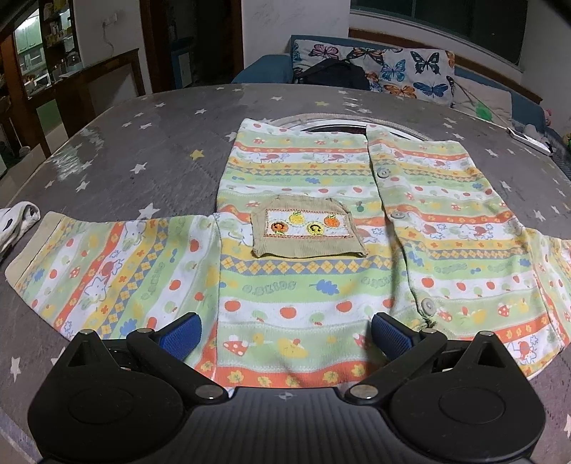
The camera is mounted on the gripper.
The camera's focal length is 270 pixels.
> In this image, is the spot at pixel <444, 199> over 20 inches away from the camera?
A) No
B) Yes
A) No
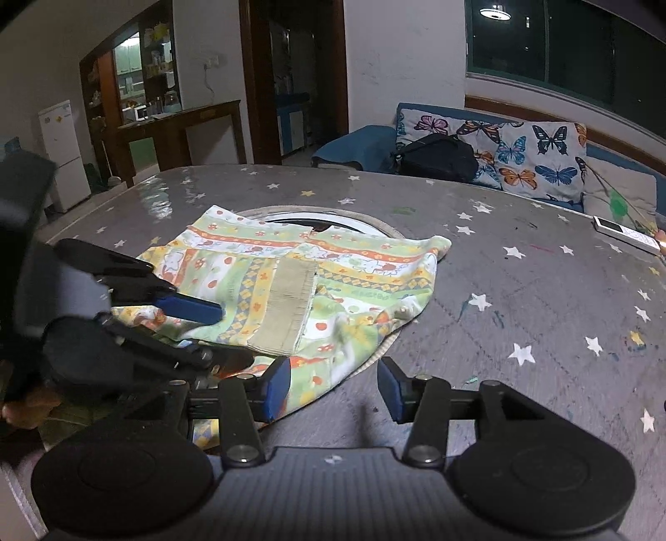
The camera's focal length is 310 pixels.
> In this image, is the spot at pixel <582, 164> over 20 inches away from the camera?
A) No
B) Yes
B) Yes
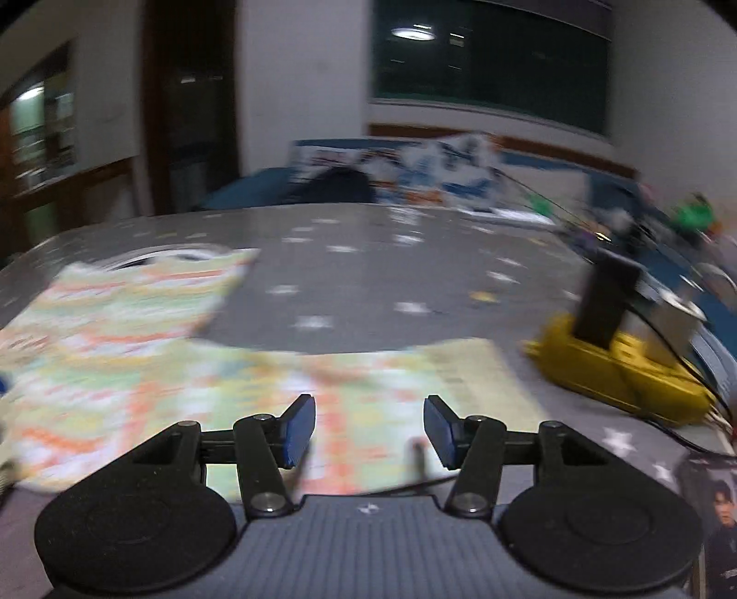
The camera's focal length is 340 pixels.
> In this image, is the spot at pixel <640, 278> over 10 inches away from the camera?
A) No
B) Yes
A) No
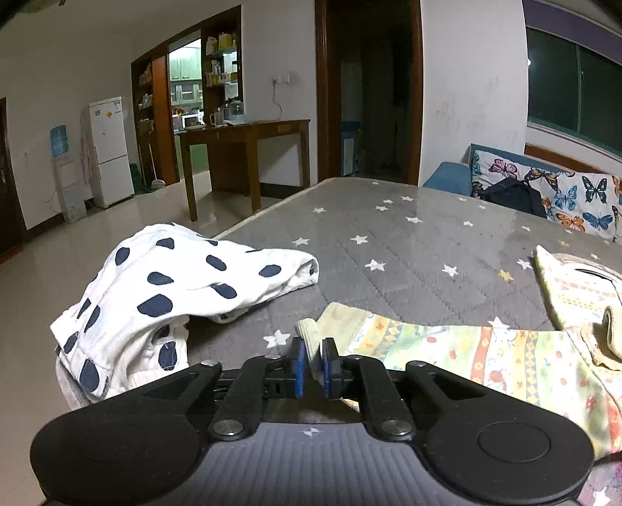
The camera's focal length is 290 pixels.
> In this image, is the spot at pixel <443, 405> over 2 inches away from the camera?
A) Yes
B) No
A) Yes
